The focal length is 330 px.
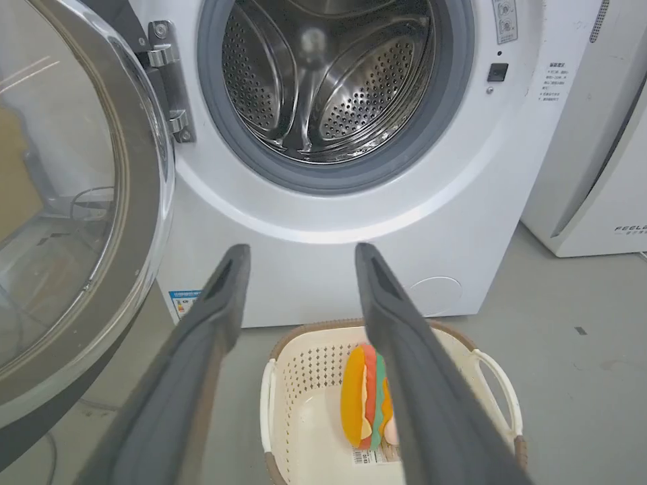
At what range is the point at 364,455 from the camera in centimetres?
49.3

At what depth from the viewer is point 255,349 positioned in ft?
2.10

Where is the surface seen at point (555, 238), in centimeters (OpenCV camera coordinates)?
(59.0, -1.1, 85.3)

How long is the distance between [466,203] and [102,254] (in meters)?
0.49

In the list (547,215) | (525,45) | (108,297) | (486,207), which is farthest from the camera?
(547,215)

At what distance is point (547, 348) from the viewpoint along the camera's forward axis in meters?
0.66

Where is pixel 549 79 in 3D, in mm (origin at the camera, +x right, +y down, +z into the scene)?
(285, -205, 411)

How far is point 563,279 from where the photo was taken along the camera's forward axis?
80.9cm

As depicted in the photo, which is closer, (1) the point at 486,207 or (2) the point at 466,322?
(1) the point at 486,207

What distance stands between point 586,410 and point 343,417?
0.42 m

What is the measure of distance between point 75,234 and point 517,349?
2.437 feet

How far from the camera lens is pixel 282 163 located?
1.590 ft

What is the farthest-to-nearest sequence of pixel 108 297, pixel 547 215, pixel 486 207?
pixel 547 215 > pixel 486 207 > pixel 108 297

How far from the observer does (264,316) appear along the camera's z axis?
2.073 feet

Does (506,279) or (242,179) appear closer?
(242,179)

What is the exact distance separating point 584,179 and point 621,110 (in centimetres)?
15.9

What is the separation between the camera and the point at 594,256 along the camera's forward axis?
0.87m

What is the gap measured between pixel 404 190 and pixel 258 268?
268 mm

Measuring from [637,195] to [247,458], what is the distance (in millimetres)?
958

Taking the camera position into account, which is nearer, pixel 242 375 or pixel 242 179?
pixel 242 179

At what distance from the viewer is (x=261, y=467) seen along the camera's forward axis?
1.579ft

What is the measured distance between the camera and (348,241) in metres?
0.54

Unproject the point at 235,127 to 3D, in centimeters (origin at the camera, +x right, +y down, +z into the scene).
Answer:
(-11.9, -15.4, 43.2)
